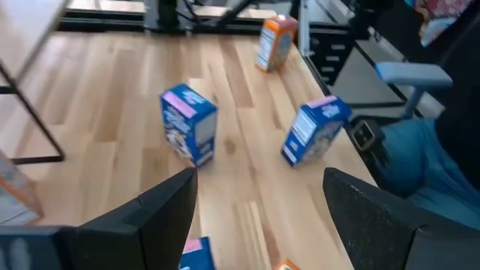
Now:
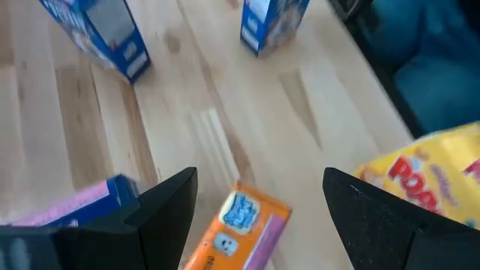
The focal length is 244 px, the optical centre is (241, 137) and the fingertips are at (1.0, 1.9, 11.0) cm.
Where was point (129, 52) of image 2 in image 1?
[204, 149]
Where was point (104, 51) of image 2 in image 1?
[190, 146]
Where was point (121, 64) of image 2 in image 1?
[196, 155]
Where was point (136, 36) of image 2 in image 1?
[212, 140]
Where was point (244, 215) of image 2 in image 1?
out of view
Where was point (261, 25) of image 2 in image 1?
[301, 146]
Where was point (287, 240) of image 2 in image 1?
out of view
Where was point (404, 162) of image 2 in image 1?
out of view
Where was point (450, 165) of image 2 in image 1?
out of view
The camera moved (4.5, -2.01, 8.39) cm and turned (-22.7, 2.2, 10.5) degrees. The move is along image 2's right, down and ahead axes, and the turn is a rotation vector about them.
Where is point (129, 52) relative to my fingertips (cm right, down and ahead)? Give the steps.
In image 1: (204, 149)
Lens distortion: small
Without the rotation = (204, 149) rotated by (22.7, -2.2, -10.5) degrees = (186, 57)
Parallax in x = 186 − 129 = 57 px
Pixels from centre = 186 − 241 = -55 px
Depth = (focal length × move right − pixels from centre × move ahead) / parallax = (244 × 4.5 − (-55) × 8.39) / 57 = (1098 − (-461.45)) / 57 = 1559.45 / 57 = 27.4 cm
Right of the camera ≈ -12.8 cm
Down from the camera ≈ -9.6 cm
Offset = (right, down, depth) − fingertips = (-12.8, -9.6, 27.4) − (1.0, 1.9, 11.0) = (-13.8, -11.5, 16.4) cm
Would closing now pinch that exact spot? no
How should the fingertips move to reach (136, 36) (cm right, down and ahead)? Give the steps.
In image 1: (212, 140)
Lens distortion: small
Without the rotation = (212, 140) rotated by (22.7, -2.2, -10.5) degrees = (192, 46)
Parallax in x = 192 − 136 = 56 px
Pixels from centre = 192 − 241 = -49 px
Depth = (focal length × move right − pixels from centre × move ahead) / parallax = (244 × 4.5 − (-49) × 8.39) / 56 = (1098 − (-411.11)) / 56 = 1509.11 / 56 = 26.9 cm
Right of the camera ≈ -11.8 cm
Down from the camera ≈ -11.3 cm
Offset = (right, down, depth) − fingertips = (-11.8, -11.3, 26.9) − (1.0, 1.9, 11.0) = (-12.8, -13.2, 15.9) cm
Would closing now pinch that exact spot? no
